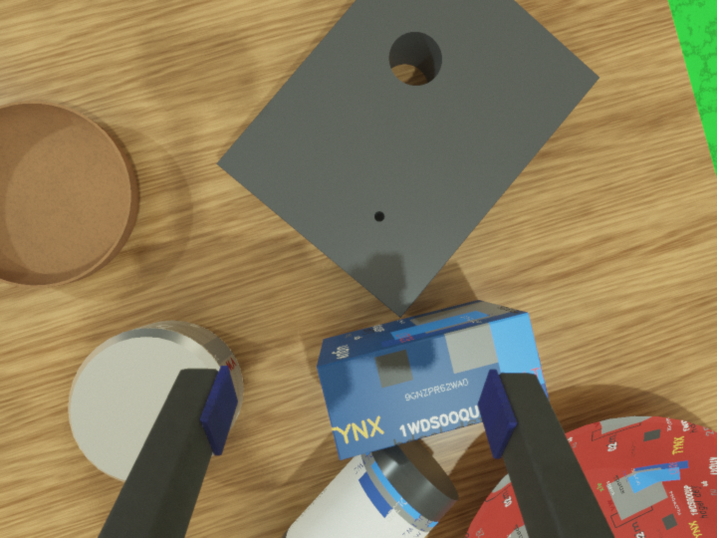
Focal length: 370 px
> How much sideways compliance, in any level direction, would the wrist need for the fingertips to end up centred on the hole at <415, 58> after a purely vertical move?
about 15.3 cm
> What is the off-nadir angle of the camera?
about 3 deg
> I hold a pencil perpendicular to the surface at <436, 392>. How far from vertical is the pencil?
about 0 deg
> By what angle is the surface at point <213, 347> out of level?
about 90 deg
